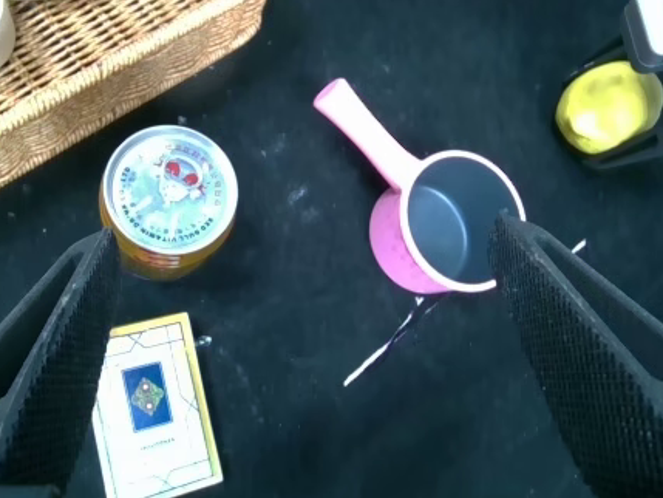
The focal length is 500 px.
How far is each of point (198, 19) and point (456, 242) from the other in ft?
0.737

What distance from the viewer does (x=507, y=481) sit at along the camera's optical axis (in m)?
0.355

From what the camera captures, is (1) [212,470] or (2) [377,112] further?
(2) [377,112]

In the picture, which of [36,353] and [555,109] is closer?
[36,353]

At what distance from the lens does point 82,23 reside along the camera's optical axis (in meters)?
0.289

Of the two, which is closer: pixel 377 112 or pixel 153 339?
pixel 153 339

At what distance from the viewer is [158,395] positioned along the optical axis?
0.265 m

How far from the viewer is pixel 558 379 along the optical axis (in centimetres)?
10.1

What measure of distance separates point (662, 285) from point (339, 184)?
0.292m

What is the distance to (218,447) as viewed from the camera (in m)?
0.284

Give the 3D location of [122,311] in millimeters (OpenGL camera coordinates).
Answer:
(-122, -37, -277)

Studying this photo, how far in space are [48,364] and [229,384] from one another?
0.229 metres

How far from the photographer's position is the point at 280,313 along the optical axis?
312 mm

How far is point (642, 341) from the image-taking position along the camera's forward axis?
0.090 metres

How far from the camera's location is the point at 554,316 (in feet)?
0.330

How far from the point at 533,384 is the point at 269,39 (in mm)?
306

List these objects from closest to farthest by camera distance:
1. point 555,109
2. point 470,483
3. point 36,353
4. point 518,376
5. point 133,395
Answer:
1. point 36,353
2. point 133,395
3. point 470,483
4. point 518,376
5. point 555,109

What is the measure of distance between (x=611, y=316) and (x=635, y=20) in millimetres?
290

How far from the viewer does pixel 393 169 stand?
29.9 centimetres

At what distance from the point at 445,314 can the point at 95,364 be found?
0.965 ft

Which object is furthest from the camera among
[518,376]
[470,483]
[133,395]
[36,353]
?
[518,376]

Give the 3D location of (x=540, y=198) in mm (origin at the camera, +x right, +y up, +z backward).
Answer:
(159, 39, -410)

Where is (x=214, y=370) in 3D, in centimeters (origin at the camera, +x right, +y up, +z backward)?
(-7.0, -7.2, -29.1)
